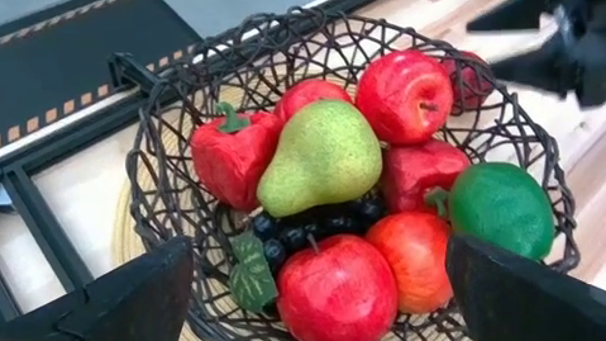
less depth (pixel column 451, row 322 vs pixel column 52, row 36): Pixel column 451, row 322.
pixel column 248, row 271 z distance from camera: 10.9 inches.
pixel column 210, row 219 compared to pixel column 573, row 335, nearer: Pixel column 573, row 335.
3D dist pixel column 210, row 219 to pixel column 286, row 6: 66.1 inches.
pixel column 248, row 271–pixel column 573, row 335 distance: 9.0 inches.
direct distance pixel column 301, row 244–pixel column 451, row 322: 5.1 inches.
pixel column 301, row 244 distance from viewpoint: 11.5 inches.
